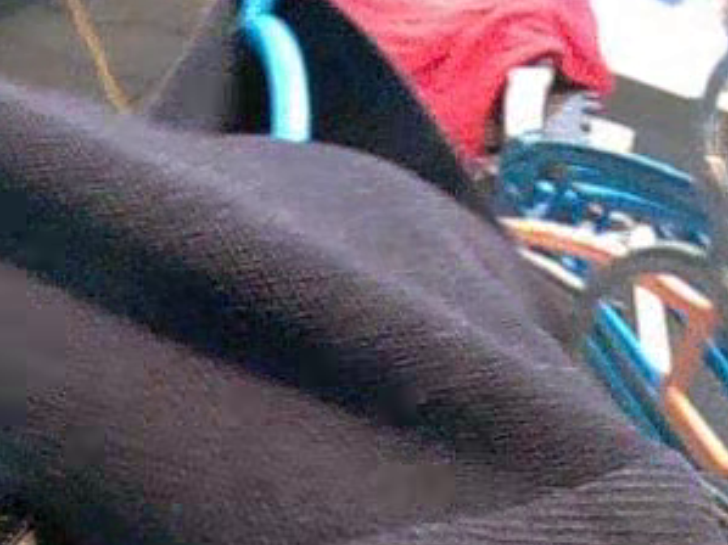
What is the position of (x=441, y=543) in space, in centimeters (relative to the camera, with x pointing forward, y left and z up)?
(7.0, -0.6, -1.9)

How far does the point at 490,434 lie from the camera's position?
7.6 cm

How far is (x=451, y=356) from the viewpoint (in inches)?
3.12

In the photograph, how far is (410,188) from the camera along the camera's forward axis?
125 millimetres

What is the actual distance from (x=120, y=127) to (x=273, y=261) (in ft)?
0.09

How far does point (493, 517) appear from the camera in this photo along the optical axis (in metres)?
0.07

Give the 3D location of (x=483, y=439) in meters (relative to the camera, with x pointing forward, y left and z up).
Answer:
(0.076, -0.009, -0.013)

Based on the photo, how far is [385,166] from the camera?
0.428 ft

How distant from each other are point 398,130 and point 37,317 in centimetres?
11.5

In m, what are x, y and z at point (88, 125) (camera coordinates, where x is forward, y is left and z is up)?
(0.093, 0.026, 0.014)

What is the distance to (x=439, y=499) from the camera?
7.4 cm

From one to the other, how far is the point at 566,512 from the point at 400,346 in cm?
1.9

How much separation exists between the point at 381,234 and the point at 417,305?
1.06 inches

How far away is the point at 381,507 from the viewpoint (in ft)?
0.24

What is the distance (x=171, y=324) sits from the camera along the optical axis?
0.08 m

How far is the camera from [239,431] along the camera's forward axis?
7.8 cm

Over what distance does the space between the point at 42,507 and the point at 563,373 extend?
0.152 feet
